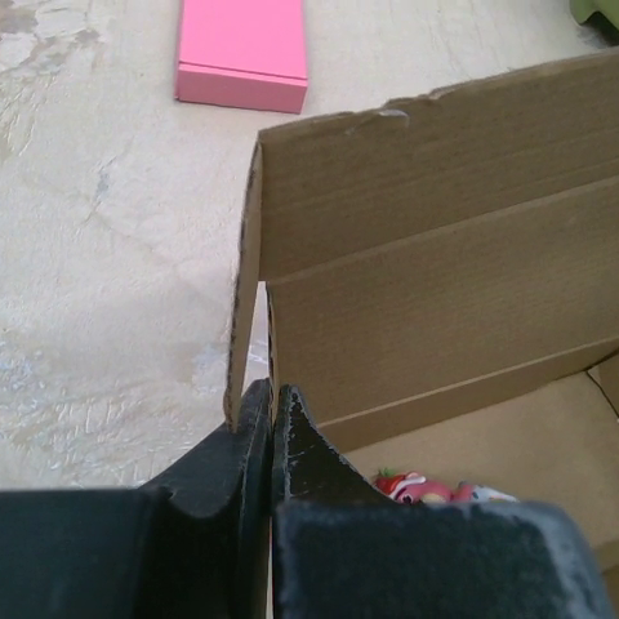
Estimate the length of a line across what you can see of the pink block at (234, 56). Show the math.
True size ≈ 8.1 cm
Edge pixels: (178, 56), (304, 56)
Apparent size = 304 - 178 = 126 px
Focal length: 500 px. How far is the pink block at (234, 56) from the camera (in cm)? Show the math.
Distance from the camera = focal length · true size / apparent size = 500 · 8.1 / 126 = 32.1 cm
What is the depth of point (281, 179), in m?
0.106
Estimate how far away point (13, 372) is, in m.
0.232
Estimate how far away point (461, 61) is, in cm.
39.8
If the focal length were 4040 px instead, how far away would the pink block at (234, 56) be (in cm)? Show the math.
Distance from the camera = focal length · true size / apparent size = 4040 · 8.1 / 126 = 259.7 cm
